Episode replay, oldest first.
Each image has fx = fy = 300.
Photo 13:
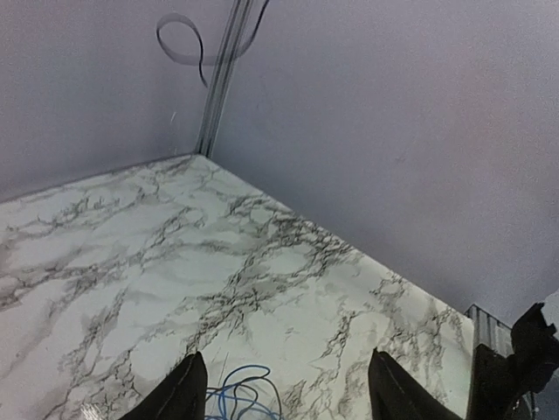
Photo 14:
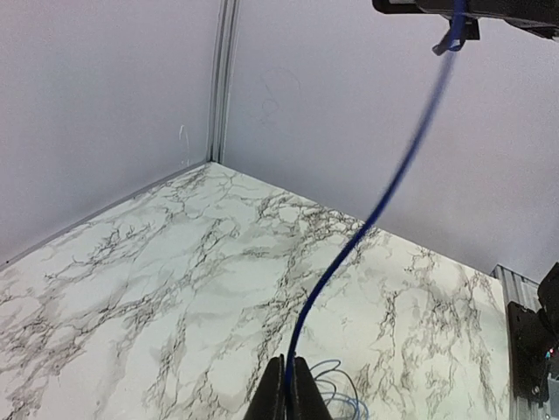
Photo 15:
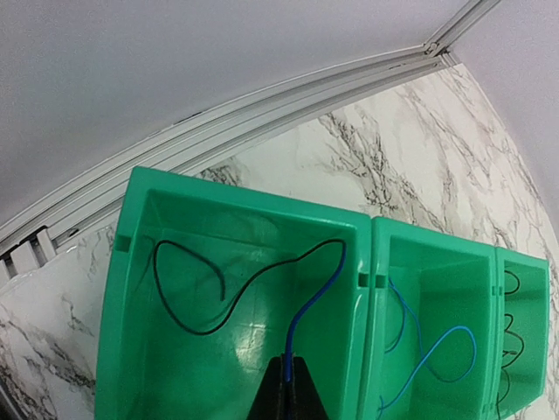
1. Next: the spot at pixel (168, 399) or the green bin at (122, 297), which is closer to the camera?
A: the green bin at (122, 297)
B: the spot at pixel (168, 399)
A
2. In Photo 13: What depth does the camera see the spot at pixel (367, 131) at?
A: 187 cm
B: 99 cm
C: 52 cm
C
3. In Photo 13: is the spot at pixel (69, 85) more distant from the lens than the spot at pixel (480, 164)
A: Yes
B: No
B
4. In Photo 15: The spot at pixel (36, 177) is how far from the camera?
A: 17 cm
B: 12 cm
A
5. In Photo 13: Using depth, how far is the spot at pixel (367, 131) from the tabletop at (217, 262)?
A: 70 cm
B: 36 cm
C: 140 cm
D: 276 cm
B
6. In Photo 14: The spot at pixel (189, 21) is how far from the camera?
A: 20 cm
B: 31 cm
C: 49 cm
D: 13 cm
C
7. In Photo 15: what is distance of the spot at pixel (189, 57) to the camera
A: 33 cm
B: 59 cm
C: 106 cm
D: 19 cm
D
